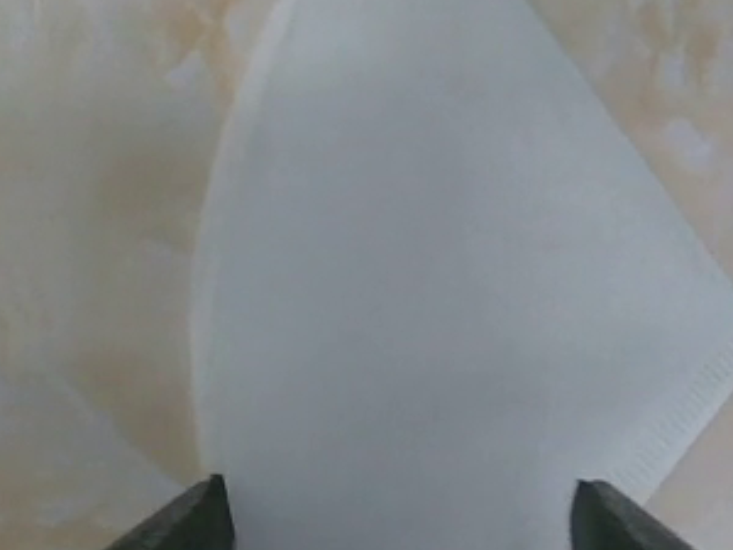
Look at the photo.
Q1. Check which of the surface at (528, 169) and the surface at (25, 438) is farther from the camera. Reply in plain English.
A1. The surface at (528, 169) is further away.

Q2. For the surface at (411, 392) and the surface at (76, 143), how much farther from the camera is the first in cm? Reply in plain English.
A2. Just about 2.2 centimeters.

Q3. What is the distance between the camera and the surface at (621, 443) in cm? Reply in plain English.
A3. The camera is 17.9 centimeters from the surface at (621, 443).

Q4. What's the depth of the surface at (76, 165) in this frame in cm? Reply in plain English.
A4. I'd say 13.9 centimeters.

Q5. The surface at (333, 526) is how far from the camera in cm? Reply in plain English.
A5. Close to 15.9 centimeters.

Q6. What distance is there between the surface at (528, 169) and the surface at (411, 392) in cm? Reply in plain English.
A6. Approximately 4.3 centimeters.

